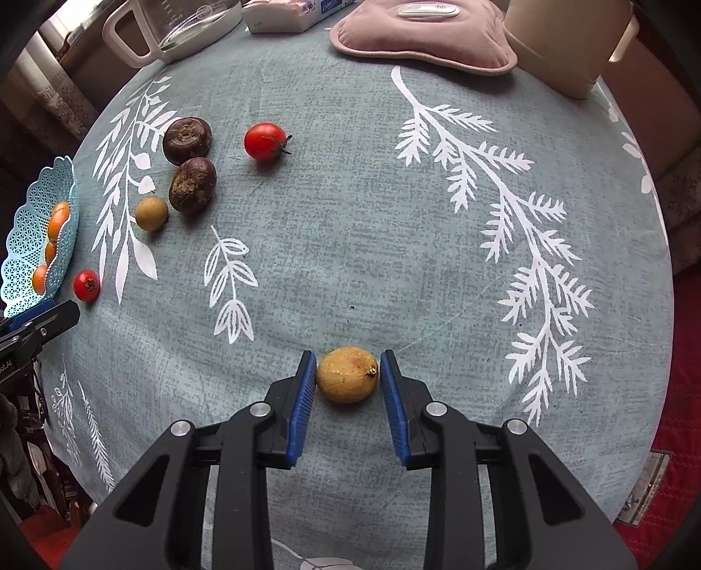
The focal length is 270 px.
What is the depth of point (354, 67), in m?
0.17
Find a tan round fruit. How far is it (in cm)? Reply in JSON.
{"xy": [346, 377], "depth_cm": 11.3}
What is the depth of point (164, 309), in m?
0.15
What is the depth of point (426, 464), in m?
0.06
